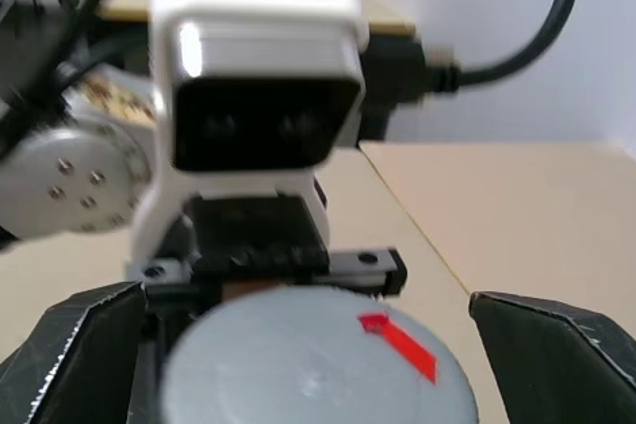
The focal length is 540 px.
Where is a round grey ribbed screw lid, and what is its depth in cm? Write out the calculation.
Pixel: (299, 423)
Opposite edges: (163, 411), (477, 411)
Size in the image = 477 - 163 = 314 px
Actual size ≈ 5.0 cm
Distance from the camera = focal length * actual size / size in the image = 540 * 5.0 / 314 = 8.6 cm
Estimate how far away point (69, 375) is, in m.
0.065
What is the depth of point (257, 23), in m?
0.111
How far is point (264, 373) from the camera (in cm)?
8.7
